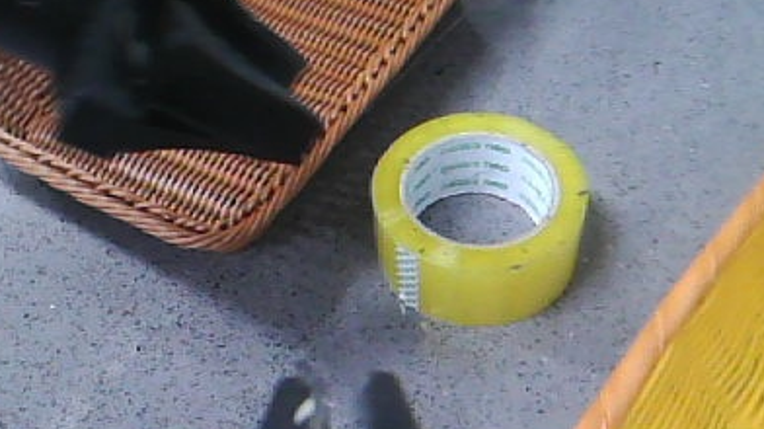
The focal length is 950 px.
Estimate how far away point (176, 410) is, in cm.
47.9
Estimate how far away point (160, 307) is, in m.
0.523
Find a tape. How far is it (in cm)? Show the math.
Location: (482, 266)
Opposite edges: (375, 218), (587, 218)
Apparent span = 587 - 375 = 212 px
Actual span: about 10.7 cm
Distance = focal length * actual span / apparent span = 950 * 10.7 / 212 = 47.9 cm
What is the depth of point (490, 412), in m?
0.464
